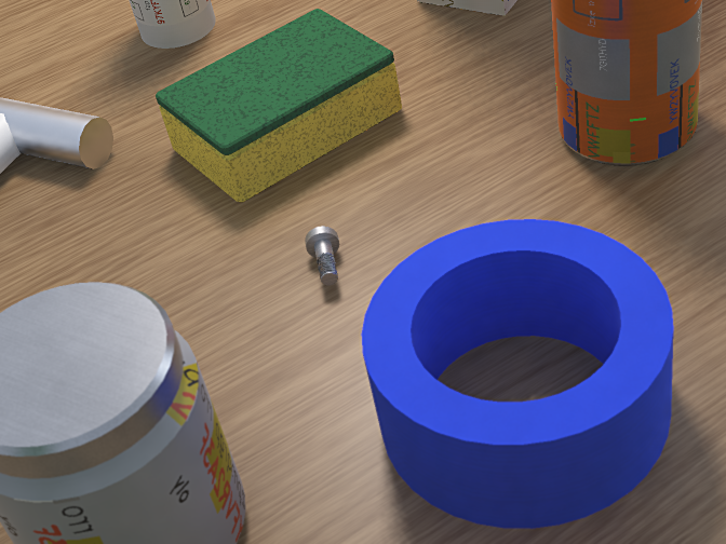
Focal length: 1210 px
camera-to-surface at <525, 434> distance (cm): 39.7
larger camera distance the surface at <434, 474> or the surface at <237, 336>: surface at <237, 336>
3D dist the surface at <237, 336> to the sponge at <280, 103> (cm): 12.5
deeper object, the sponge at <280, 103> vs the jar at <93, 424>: sponge
